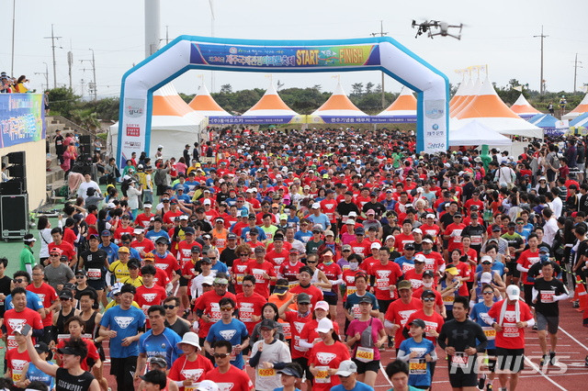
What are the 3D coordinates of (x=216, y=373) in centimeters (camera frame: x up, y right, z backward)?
(-155, -68, -740)

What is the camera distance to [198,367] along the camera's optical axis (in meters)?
7.66

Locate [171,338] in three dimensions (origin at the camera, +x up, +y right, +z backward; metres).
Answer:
(-1.41, -1.21, -8.36)

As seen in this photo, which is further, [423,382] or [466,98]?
[466,98]

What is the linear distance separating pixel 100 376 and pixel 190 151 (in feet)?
91.2

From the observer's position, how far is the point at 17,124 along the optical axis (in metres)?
23.1

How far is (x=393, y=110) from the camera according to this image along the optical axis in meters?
46.8

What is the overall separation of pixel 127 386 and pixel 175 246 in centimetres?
494

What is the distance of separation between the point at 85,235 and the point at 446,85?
16.5 m

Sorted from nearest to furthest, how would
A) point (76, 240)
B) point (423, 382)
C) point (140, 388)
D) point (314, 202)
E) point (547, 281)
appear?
point (140, 388) → point (423, 382) → point (547, 281) → point (76, 240) → point (314, 202)

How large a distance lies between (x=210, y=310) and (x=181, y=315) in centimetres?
358

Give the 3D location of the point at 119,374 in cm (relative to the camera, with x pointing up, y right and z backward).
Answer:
(-195, -189, -920)

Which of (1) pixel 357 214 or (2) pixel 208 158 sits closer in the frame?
(1) pixel 357 214

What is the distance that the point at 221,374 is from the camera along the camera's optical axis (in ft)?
24.2

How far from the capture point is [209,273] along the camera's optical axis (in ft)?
36.6

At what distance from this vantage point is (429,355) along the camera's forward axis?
27.5 ft

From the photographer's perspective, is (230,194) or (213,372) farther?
(230,194)

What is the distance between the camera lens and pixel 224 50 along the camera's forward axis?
28.2 metres

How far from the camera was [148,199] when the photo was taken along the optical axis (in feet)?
75.1

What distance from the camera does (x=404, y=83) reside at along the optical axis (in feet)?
91.7

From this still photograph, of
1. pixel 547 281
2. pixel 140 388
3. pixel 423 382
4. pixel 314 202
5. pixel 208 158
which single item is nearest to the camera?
pixel 140 388

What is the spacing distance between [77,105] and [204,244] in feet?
197

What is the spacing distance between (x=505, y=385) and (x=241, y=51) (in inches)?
801
